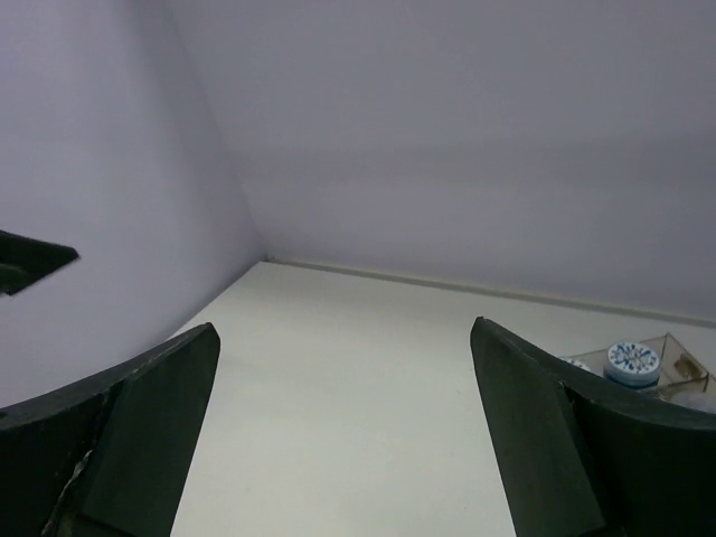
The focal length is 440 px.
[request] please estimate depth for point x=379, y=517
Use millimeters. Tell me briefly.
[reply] Along the camera's viewing axis, point x=379, y=517 is 540mm out.
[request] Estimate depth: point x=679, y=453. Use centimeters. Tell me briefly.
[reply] The z-distance from the camera to point x=679, y=453 is 5.2cm.
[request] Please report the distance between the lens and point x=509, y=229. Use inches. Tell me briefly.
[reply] In this image, the depth of point x=509, y=229 is roughly 31.4in.
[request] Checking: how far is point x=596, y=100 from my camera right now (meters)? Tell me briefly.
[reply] The distance between the lens and point x=596, y=100 is 0.611m.
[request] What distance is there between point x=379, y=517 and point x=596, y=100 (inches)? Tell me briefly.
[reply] Point x=596, y=100 lies at a distance from point x=379, y=517 of about 24.7in.
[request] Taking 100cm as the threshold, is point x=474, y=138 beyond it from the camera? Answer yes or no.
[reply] No
